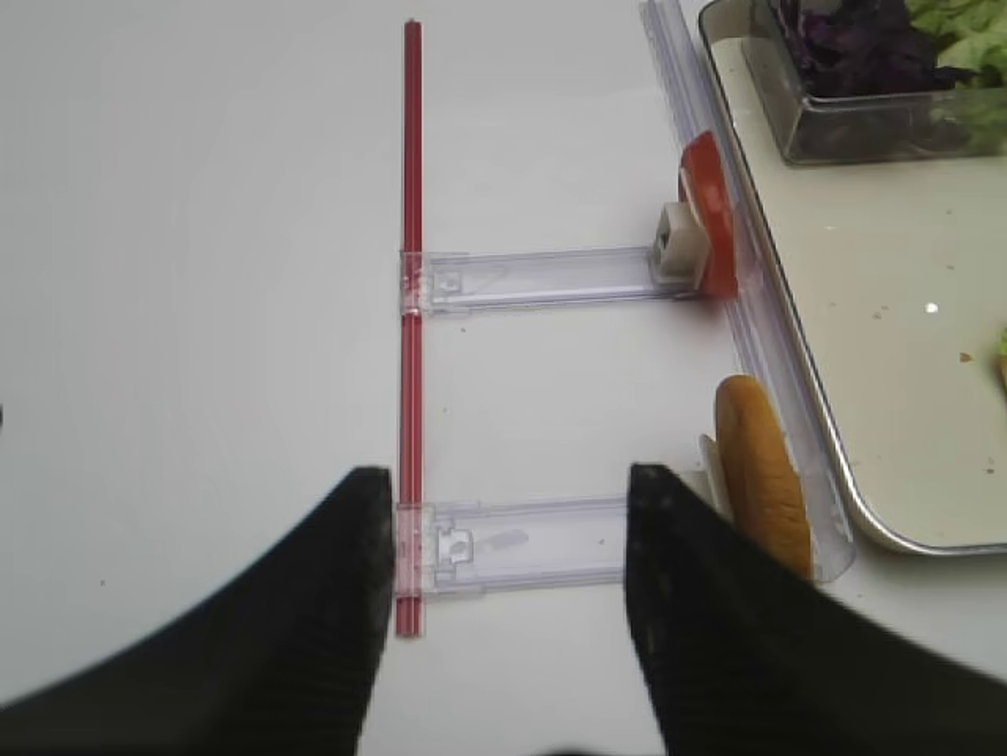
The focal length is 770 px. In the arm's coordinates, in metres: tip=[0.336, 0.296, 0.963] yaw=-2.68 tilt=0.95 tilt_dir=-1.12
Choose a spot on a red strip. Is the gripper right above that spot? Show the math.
Red strip: at (411, 452)
Going straight down, the gripper lands at: (494, 713)
Error right in the picture ≈ -0.038 m
Error up in the picture ≈ 0.108 m
Picture right, in the arm's axes = (cos(yaw), sin(yaw)) = (cos(-2.68), sin(-2.68)) = (-0.895, -0.445)
Picture up, in the arm's axes = (-sin(yaw), cos(yaw)) = (0.445, -0.895)
Move = error right · picture right + error up · picture up = -0.038 · (-0.895, -0.445) + 0.108 · (0.445, -0.895) = (0.082, -0.080) m
Goal = tip + move = (0.336, 0.296) + (0.082, -0.080) = (0.418, 0.216) m
Length of the move = √(0.082² + (-0.080)²) = 0.115 m
Lined up (within 0.02 m)? 0.115 ≥ 0.02, so no
